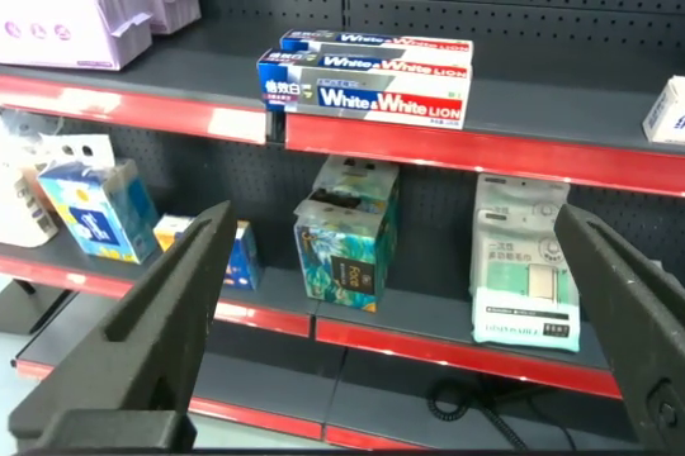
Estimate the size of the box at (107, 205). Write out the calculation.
Physical size ≈ 20.2 cm
Edge pixels: (80, 162), (141, 261)
Size in pixels = √((141 − 80)² + (261 − 162)²) = 116 px
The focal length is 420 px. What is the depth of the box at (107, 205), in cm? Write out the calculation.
Distance = focal length × physical size / size in pixels = 420 × 20.2 / 116 = 73.1 cm
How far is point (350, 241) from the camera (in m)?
0.63
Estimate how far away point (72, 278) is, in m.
0.79
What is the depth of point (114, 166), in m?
0.72
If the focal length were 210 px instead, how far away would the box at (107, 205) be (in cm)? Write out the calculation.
Distance = focal length × physical size / size in pixels = 210 × 20.2 / 116 = 36.6 cm
